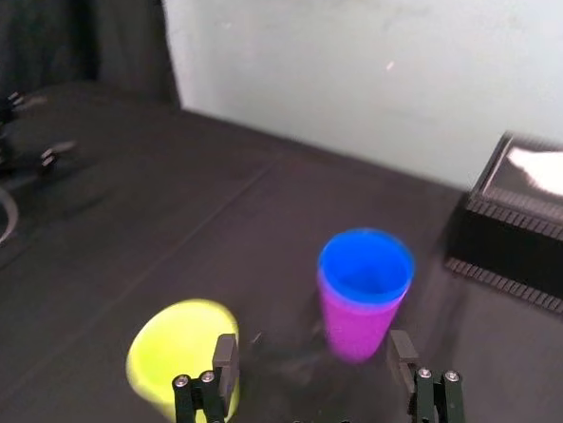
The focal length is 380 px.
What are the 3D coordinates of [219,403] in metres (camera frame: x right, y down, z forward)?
(-0.024, 0.073, 0.140)

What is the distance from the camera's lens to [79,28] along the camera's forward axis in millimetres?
824

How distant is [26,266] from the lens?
40.2 centimetres

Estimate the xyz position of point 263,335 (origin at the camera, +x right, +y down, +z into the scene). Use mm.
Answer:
(-16, 108, 324)

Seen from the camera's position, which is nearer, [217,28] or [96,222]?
[96,222]

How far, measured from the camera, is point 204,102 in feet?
3.475

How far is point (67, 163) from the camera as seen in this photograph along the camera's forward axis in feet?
1.858

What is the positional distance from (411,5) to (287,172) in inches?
14.72

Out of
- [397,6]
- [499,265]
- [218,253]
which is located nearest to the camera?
[499,265]

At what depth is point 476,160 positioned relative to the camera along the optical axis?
704 mm

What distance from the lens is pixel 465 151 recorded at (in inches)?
27.83

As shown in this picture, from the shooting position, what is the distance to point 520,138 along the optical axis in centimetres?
37.7

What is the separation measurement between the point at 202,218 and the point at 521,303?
346 millimetres

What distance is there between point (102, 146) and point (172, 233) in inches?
10.41

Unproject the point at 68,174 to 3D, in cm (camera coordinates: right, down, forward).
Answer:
(-30.6, -5.3, 54.2)

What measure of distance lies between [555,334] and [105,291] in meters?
0.415

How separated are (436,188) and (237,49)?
623 millimetres

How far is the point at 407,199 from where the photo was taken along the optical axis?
0.463 m

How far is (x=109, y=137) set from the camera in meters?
0.626

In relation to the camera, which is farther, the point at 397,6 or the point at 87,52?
the point at 87,52

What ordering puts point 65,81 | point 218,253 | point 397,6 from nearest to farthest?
1. point 218,253
2. point 397,6
3. point 65,81

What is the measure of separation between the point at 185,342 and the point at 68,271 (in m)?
0.210

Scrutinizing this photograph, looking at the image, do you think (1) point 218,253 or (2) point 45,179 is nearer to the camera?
(1) point 218,253
